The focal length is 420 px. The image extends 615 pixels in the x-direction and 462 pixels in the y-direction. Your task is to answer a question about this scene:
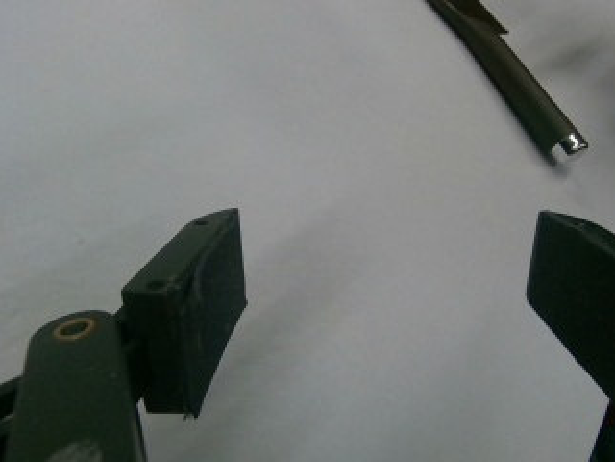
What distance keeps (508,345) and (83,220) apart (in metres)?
0.171

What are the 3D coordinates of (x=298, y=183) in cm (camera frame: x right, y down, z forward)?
(-0.3, -2.0, 18.1)

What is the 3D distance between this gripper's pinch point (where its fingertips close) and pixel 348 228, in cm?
6.7

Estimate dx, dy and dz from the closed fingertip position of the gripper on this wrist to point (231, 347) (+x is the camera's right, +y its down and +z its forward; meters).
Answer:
(-0.044, 0.036, 0.030)

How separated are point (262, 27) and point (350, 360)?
175 mm

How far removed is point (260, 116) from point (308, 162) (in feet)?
0.102

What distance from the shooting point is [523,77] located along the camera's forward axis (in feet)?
0.806

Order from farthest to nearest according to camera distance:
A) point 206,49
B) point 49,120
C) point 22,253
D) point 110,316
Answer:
point 206,49, point 49,120, point 22,253, point 110,316

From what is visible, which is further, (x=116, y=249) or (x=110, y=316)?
(x=116, y=249)

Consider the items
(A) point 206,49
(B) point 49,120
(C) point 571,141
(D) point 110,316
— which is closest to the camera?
(D) point 110,316

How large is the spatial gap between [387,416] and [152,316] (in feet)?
0.348

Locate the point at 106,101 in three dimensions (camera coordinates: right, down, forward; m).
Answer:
(-0.080, -0.052, 0.173)

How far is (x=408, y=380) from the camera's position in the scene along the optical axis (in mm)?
151

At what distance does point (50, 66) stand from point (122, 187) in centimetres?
6.3

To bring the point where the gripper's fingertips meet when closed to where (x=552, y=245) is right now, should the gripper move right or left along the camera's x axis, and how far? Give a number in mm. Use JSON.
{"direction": "right", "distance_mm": 35}

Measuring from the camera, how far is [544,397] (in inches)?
6.44

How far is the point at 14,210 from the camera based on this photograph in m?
0.143

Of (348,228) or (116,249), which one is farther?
(348,228)

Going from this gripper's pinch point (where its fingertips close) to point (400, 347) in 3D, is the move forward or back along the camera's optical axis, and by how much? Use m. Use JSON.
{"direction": "forward", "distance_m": 0.046}

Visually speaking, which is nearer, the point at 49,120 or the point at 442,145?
the point at 49,120

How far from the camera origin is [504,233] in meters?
0.201

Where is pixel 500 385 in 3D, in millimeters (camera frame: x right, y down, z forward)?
(77, 62, 160)

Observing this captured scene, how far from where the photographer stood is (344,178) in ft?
0.621

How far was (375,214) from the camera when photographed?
0.184m

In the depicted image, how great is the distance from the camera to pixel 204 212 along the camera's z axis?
0.162 metres

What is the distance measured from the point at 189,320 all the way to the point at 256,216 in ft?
0.326

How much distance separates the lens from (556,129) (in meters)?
0.229
